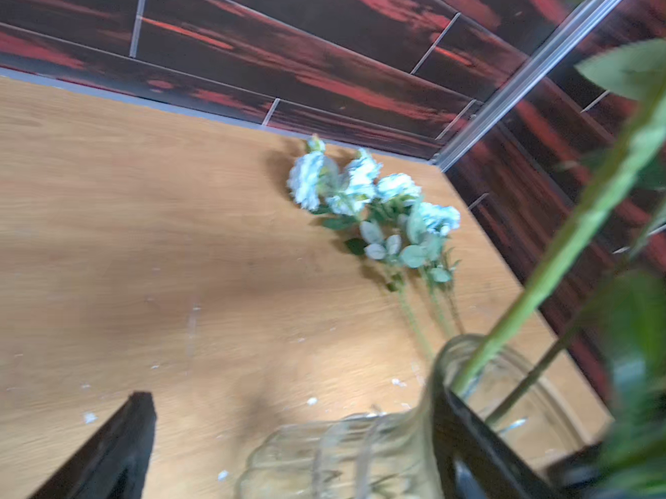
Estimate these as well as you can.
In which direction and by how much should the end effector translate sideways to align with the vase @ 342,478?
Options: 2.8 cm right | 2.8 cm left
=> 2.8 cm right
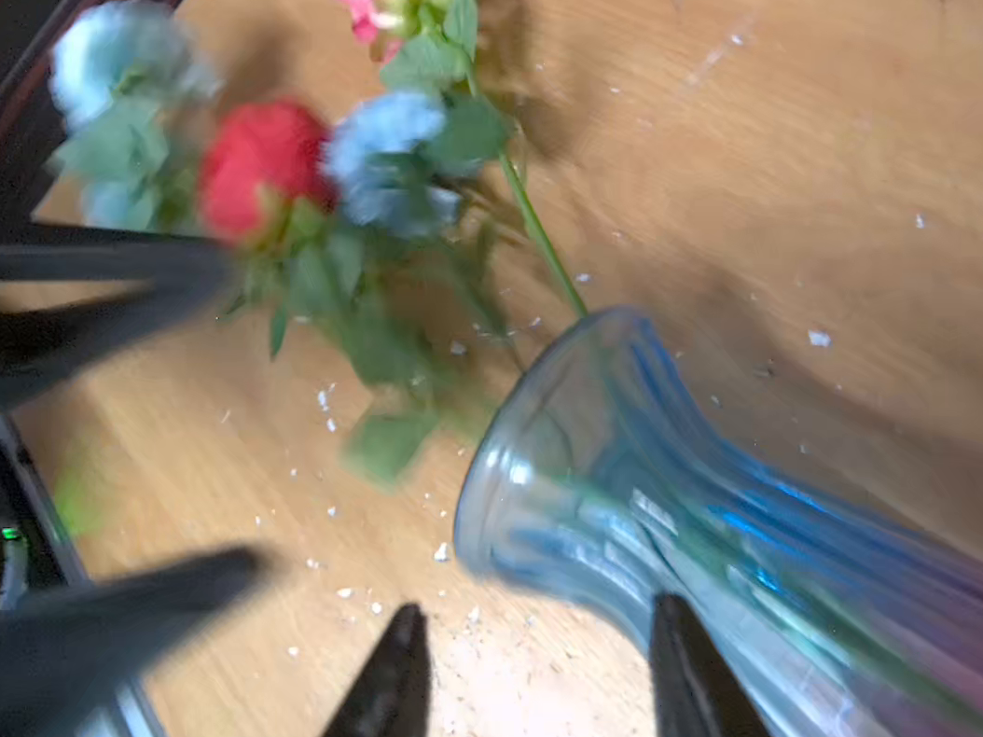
In which direction and by how much should the end effector translate sideways to align with the green stem @ 517,181?
=> 0.5 cm left
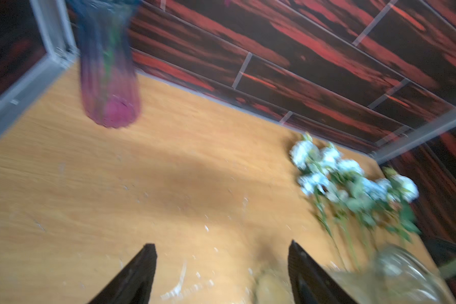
In which direction and by how much should the end effector translate sideways to align with the vase @ 111,102?
Options: 20.1 cm left | 20.1 cm right
=> 20.1 cm left
